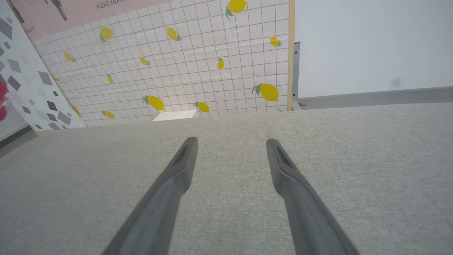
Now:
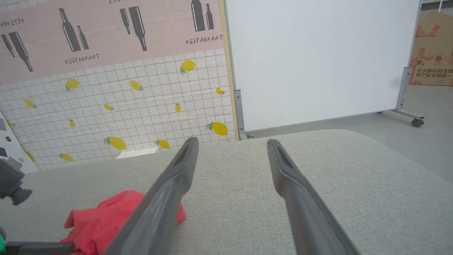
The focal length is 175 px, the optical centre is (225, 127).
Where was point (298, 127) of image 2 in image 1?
[371, 96]
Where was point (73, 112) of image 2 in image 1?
[110, 67]
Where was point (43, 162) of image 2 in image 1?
[88, 118]
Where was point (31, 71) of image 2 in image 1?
[65, 19]
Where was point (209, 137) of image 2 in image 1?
[254, 102]
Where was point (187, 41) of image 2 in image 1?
out of view
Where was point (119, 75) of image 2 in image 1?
[154, 21]
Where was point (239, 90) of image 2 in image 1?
[298, 43]
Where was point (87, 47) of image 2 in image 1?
out of view
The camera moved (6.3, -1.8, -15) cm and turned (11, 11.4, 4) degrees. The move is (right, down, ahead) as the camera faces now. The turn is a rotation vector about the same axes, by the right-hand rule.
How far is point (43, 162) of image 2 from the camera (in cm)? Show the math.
Match in image 1: (88, 118)
Lens distortion: too large to triangulate
Depth by eye ≈ 103.8 cm
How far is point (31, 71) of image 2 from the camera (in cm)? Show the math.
Match in image 1: (65, 19)
Lens distortion: too large to triangulate
Depth by eye ≈ 82.9 cm
